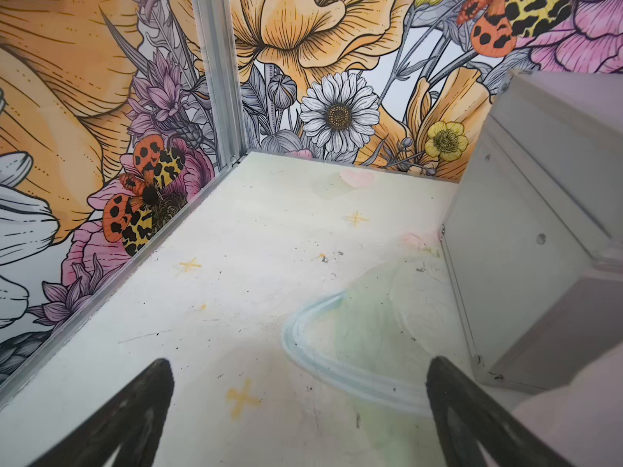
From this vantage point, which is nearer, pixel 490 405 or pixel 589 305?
pixel 490 405

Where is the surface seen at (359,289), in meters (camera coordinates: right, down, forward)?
(0.045, 0.050, 0.253)

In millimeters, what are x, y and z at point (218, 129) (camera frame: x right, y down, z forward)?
(-158, -165, 431)

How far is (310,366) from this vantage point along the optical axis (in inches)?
8.02

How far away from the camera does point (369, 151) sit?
440 millimetres

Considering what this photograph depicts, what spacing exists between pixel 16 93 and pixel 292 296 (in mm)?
269

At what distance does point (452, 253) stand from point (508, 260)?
91 mm

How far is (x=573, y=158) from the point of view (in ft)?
0.459

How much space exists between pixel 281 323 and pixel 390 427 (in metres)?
0.104

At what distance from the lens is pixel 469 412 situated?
0.075m

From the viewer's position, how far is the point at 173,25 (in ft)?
1.057

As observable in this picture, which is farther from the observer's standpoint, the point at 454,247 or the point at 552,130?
the point at 454,247

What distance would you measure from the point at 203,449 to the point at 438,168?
44.2cm

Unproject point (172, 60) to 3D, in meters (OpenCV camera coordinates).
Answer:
(-0.183, -0.212, 0.331)

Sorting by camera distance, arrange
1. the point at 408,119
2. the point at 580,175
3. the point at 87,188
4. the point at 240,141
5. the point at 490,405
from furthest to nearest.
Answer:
1. the point at 240,141
2. the point at 408,119
3. the point at 87,188
4. the point at 580,175
5. the point at 490,405

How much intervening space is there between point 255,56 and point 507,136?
359 millimetres

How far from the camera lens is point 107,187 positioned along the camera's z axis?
0.910ft

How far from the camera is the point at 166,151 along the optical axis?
0.348m

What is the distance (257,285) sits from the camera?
25.4cm

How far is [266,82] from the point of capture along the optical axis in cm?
41.6

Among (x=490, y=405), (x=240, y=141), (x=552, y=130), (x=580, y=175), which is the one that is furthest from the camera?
(x=240, y=141)

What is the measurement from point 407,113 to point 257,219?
0.266 meters

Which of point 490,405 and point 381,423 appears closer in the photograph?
point 490,405
